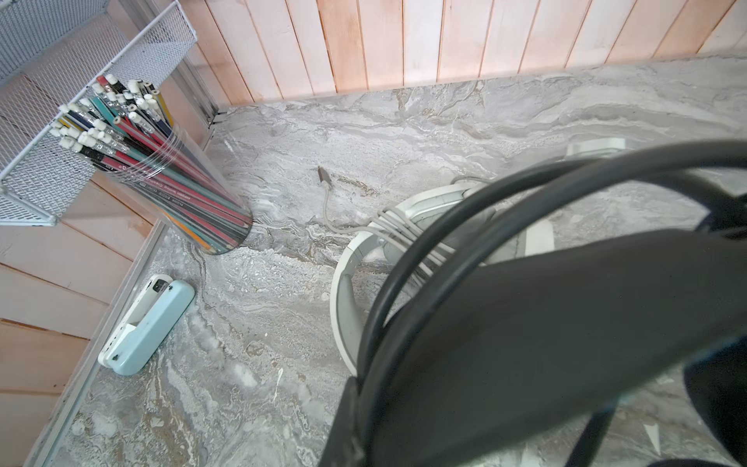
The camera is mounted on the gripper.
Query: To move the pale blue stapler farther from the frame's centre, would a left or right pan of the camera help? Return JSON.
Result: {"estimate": "right"}
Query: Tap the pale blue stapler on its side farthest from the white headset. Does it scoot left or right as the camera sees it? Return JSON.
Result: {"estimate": "right"}
